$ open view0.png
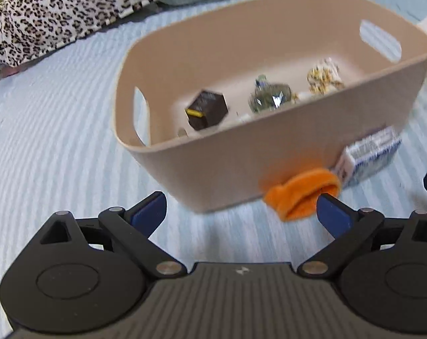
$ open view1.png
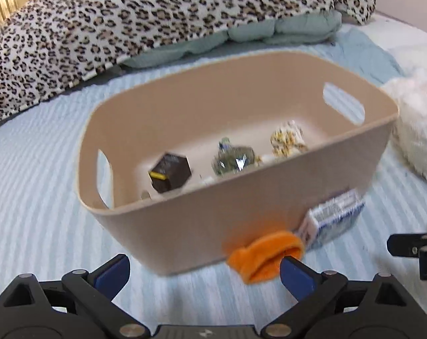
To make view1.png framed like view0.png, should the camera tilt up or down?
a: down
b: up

a

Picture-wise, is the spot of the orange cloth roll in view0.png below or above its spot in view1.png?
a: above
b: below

a

